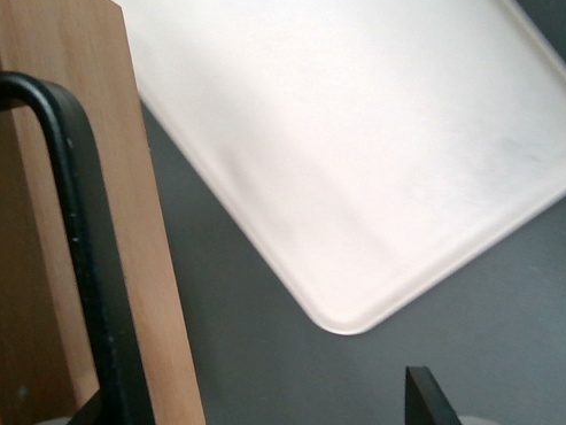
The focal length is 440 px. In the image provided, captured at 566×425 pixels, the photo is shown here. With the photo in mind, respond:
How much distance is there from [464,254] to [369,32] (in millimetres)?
193

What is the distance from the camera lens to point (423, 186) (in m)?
0.354

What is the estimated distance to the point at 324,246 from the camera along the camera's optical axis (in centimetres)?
37.5

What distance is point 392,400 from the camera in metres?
0.375

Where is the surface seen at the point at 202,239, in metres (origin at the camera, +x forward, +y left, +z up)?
(0.400, 0.072, -0.024)

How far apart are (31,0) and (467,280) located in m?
0.334

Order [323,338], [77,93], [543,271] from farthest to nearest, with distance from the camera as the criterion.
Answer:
[323,338], [543,271], [77,93]

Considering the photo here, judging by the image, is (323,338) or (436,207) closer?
(436,207)

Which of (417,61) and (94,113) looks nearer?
(94,113)

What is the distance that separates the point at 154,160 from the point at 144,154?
19.2 cm

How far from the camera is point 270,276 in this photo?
38.9cm

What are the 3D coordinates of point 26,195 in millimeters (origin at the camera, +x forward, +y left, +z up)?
(138, 79, 5)

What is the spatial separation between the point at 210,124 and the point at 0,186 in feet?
0.880

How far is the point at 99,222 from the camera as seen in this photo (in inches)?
4.67

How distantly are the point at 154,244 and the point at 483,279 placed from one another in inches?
10.53

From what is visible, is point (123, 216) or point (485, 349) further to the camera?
point (485, 349)

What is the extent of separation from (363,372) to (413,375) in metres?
0.268

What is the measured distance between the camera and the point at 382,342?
372 mm

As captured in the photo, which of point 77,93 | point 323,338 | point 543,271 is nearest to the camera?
point 77,93

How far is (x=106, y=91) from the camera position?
0.641ft

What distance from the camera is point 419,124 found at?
350mm

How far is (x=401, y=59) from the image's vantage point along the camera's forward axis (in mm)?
349

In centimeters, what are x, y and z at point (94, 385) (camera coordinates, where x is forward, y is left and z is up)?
(14.9, 6.4, -5.9)
